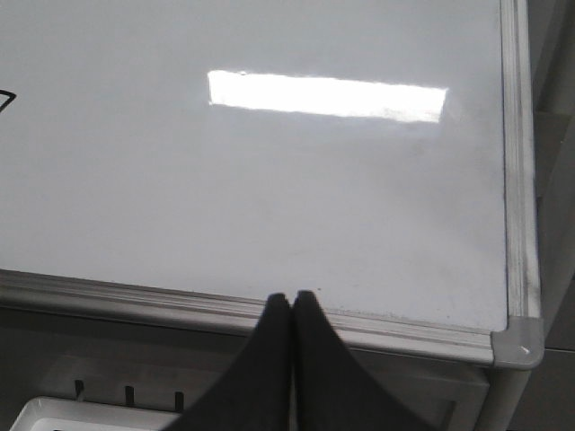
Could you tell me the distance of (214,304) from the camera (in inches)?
10.34

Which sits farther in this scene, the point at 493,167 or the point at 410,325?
the point at 493,167

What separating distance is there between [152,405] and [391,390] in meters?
0.195

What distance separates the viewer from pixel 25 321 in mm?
282

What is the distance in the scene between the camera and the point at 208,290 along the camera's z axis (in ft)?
0.874

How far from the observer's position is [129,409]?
0.354 metres

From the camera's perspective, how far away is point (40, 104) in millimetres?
294

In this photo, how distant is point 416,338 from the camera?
25.7 centimetres

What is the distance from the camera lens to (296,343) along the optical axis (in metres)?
0.088

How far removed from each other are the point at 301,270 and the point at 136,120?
147 millimetres

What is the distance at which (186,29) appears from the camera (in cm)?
31.2

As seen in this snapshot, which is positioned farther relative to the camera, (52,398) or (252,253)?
(52,398)

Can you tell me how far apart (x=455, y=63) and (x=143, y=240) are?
0.799ft

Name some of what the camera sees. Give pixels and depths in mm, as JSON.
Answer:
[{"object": "whiteboard", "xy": [269, 180], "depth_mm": 286}]

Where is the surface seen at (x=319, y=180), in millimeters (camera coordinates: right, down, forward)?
(18, -17, 288)

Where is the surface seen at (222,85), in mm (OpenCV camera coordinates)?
(-47, -82, 302)

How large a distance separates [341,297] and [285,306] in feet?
0.564

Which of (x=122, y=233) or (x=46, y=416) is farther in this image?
(x=46, y=416)
